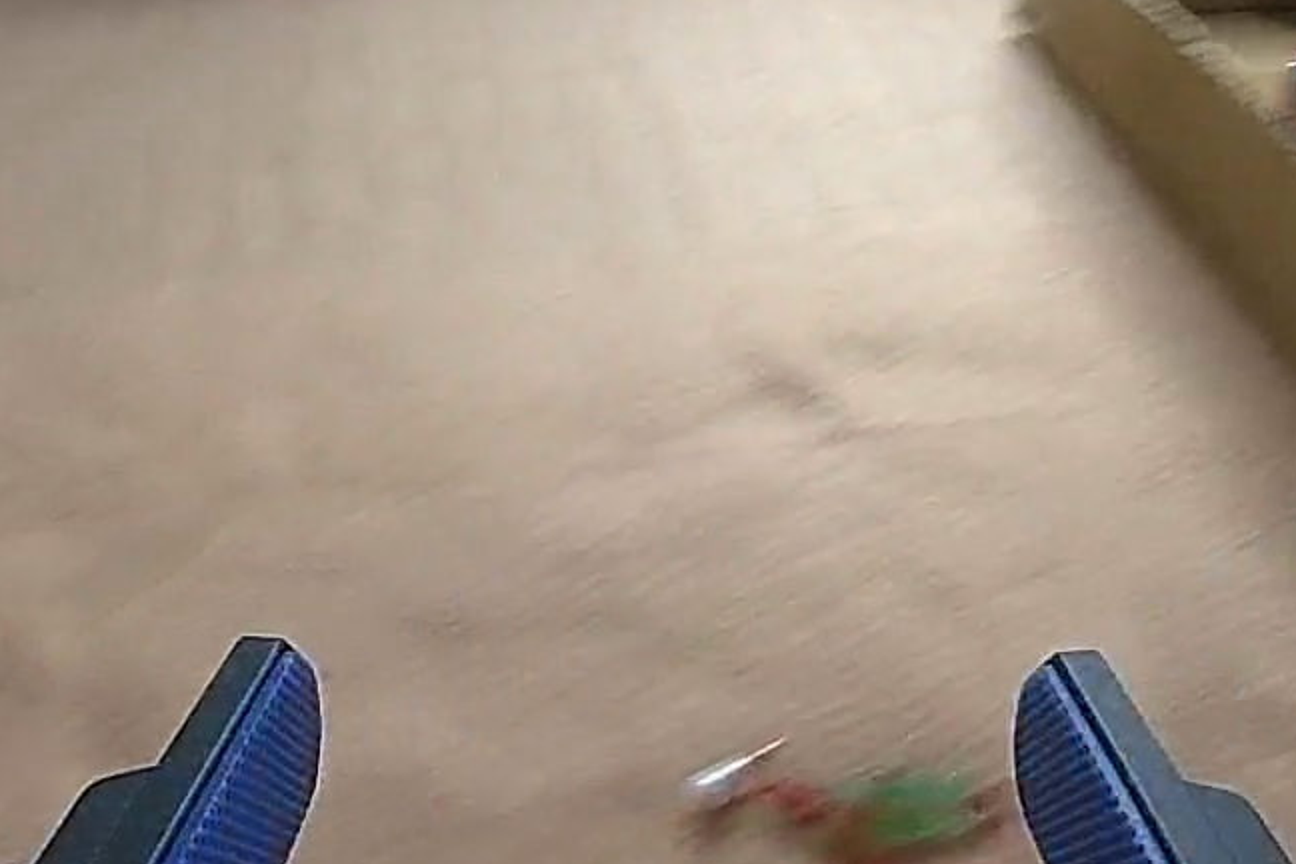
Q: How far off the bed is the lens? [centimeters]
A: Around 22.4 cm
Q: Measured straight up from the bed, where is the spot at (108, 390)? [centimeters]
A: Around 0.0 cm
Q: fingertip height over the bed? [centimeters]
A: Around 10.5 cm
